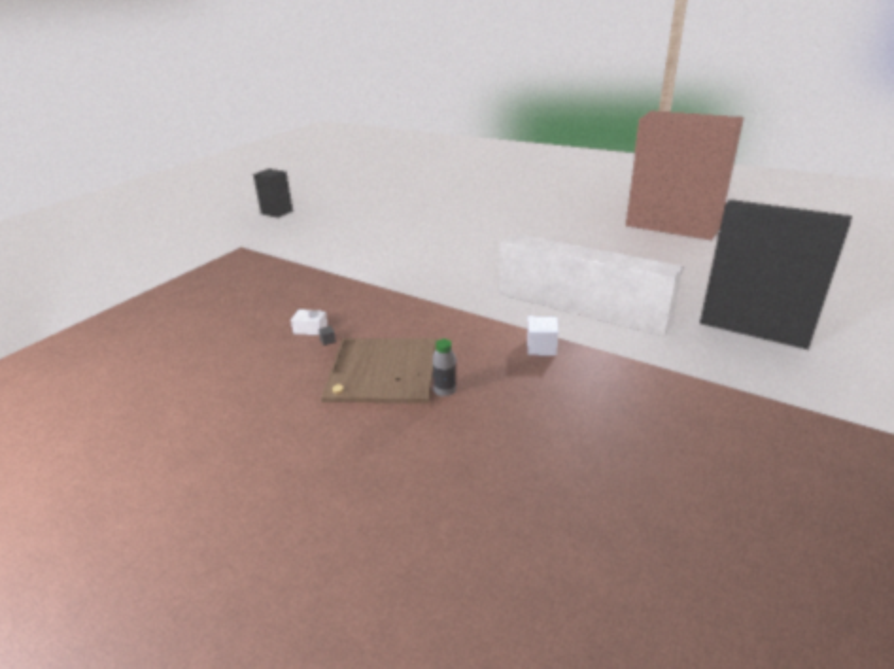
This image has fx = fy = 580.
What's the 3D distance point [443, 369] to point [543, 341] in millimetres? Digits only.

242

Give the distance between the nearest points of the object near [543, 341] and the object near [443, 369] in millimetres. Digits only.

182

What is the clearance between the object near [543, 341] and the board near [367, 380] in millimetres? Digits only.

195

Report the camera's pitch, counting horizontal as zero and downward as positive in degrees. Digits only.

32

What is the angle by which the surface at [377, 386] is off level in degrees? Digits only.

0

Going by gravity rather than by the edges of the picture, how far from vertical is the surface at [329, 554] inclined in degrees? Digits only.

90

